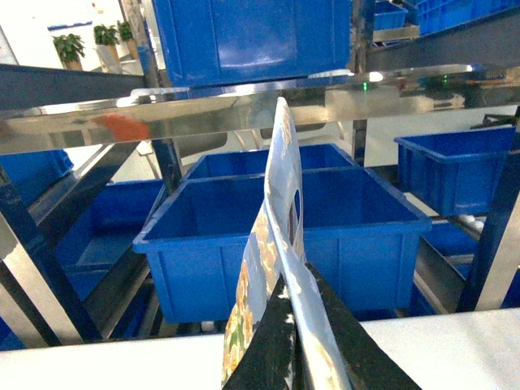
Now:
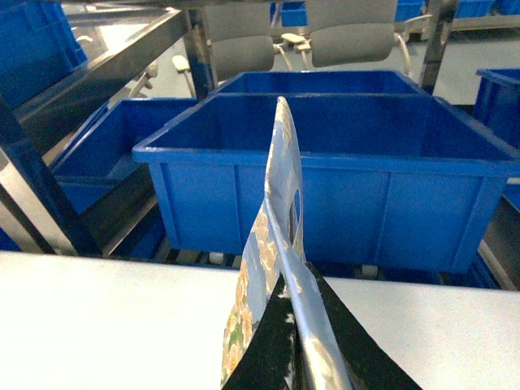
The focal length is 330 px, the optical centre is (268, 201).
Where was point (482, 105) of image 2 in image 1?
[403, 166]
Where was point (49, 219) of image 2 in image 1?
[60, 312]
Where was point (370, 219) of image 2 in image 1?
[330, 275]
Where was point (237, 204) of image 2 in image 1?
[223, 277]
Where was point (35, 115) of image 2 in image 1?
[42, 222]
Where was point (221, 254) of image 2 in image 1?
[212, 322]
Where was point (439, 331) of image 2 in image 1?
[392, 355]
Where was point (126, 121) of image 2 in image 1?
[93, 205]
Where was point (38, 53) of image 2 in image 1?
[36, 167]
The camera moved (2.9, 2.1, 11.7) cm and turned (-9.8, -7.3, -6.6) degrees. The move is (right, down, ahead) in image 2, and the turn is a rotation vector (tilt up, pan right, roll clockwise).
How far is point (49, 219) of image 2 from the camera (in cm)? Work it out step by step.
Same point in image 1: (60, 312)
Lens distortion: small
Corrected for the turn = (60, 312) rotated by (9.8, 7.3, 6.6) degrees = (113, 227)
Disparity in x = 113 - 49 = 64 px
Pixels from centre = 113 - 268 = -155 px
Depth = (focal length * move right - pixels from centre * move ahead) / disparity = (330 * 2.9 - (-155) * 11.7) / 64 = (957 - (-1813.5)) / 64 = 2770.5 / 64 = 43.3 cm
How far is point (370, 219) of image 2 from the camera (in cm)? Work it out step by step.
Same point in image 1: (330, 275)
Lens distortion: small
Corrected for the turn = (330, 275) rotated by (9.8, 7.3, 6.6) degrees = (367, 228)
Disparity in y = 228 - 219 = 9 px, too small to triangulate
Estimated depth ≈ 41.5 cm
